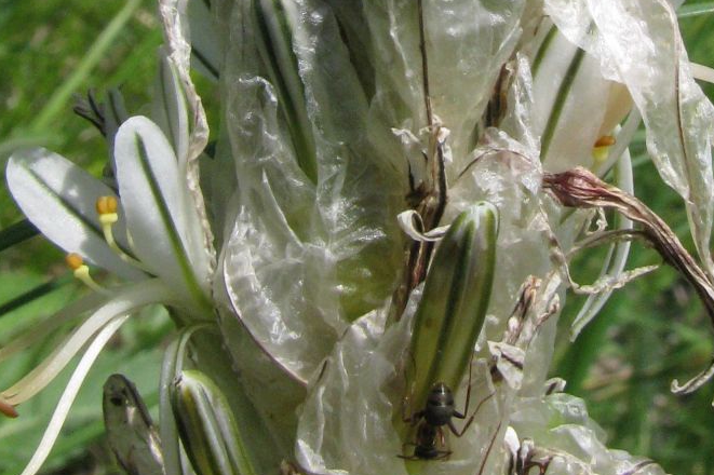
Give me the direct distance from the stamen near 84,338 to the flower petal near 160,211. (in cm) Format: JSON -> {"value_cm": 1}
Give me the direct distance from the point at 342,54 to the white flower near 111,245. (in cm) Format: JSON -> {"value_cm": 2}
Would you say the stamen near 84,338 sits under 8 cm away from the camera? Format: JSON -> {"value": false}
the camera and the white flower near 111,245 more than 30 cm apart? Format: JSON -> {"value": false}
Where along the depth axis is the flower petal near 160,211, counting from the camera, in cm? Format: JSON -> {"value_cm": 15}
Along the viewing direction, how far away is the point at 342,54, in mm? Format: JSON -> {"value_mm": 148}
